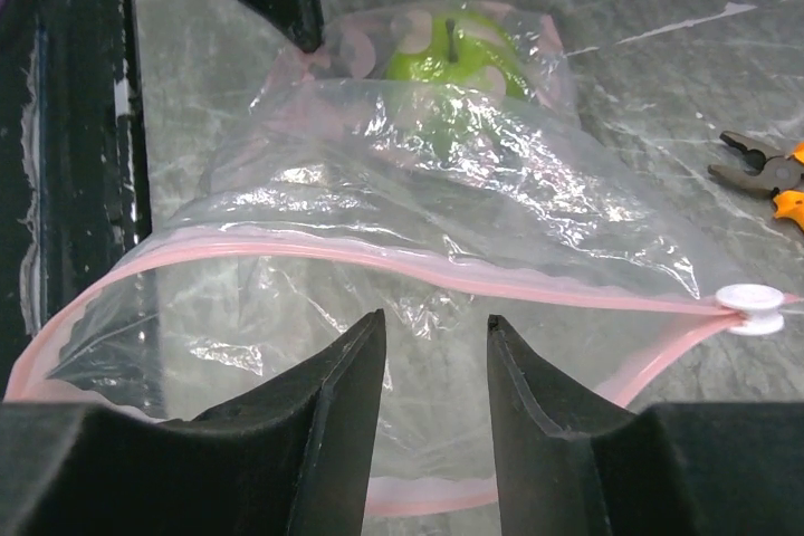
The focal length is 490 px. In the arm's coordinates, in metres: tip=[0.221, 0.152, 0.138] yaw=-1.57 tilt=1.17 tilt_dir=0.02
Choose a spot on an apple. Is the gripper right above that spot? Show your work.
Apple: at (450, 61)
Going straight down, the gripper lands at: (454, 366)
Error right in the image ≈ 0.002 m
Error up in the image ≈ 0.147 m
Image right, in the arm's axes = (cos(yaw), sin(yaw)) = (cos(-1.57), sin(-1.57)) = (0.001, -1.000)
Image up, in the arm's axes = (-sin(yaw), cos(yaw)) = (1.000, 0.001)
Move = error right × image right + error up × image up = 0.002 × (0.001, -1.000) + 0.147 × (1.000, 0.001) = (0.147, -0.002) m
Goal = tip + move = (0.221, 0.152) + (0.147, -0.002) = (0.368, 0.150) m
Distance to move = √(0.147² + (-0.002)²) = 0.147 m
Lined up (within 0.02 m)? 0.147 ≥ 0.02, so no
